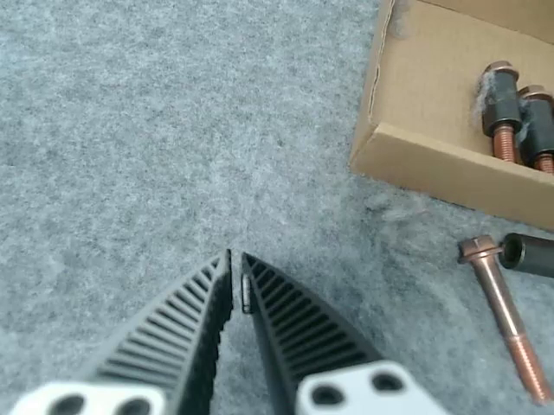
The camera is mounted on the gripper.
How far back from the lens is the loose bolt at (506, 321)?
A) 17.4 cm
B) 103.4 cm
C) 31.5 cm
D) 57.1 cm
A

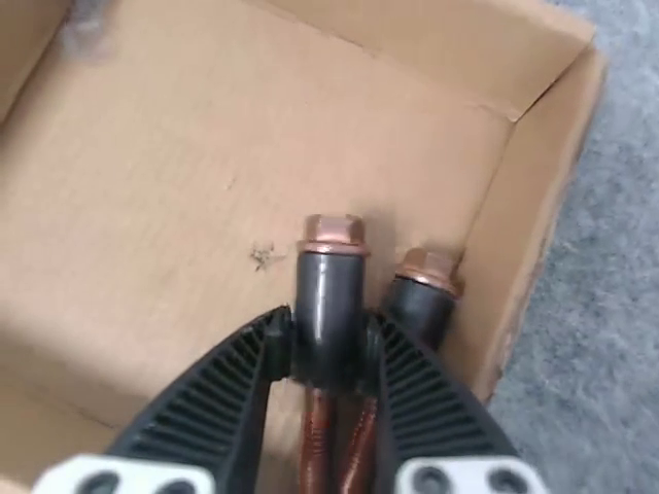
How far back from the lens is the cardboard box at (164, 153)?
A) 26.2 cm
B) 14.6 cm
B

